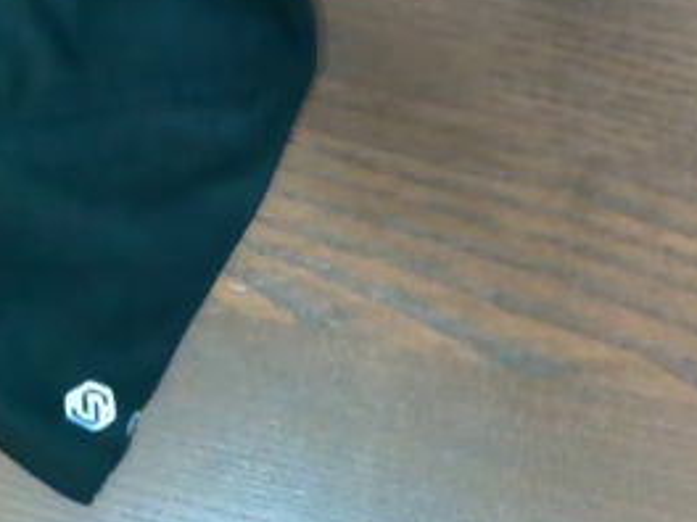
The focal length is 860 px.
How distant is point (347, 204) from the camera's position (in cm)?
32.7

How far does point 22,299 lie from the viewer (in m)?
0.313

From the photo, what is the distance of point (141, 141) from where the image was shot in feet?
1.063

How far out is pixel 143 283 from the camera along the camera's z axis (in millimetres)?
319

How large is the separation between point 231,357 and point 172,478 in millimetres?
50

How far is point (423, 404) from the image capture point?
12.47 inches

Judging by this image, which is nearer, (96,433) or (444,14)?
(96,433)

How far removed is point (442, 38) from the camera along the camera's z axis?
1.099ft

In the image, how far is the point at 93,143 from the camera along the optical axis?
1.060 ft

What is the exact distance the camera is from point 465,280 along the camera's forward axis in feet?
1.058

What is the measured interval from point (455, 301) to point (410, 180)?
0.161 ft

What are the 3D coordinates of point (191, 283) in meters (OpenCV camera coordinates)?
(-0.059, 0.009, 0.321)

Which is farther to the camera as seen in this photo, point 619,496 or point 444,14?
point 444,14

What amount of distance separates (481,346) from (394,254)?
0.155ft

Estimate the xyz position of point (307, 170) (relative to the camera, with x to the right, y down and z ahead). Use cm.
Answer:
(-1.6, -3.4, 32.9)

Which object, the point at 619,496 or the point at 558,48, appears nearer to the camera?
the point at 619,496

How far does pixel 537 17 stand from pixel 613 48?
3.2 cm

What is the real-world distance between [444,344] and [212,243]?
9.5cm

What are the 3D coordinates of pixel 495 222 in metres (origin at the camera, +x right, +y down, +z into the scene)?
(0.055, -0.014, 0.325)

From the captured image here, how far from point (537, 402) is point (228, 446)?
0.116 metres

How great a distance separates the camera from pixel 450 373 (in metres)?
0.318
